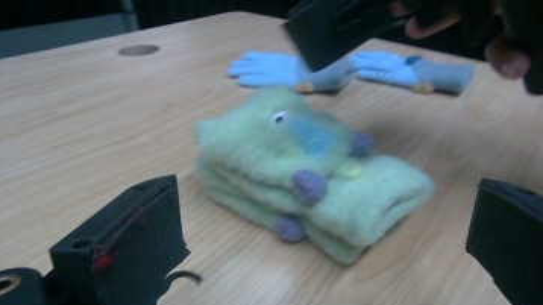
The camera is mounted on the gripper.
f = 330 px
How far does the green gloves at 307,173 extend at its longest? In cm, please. Around 10.5 cm.
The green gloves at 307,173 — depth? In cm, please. Around 15.2 cm.
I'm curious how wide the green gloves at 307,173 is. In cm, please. Around 6.6 cm.
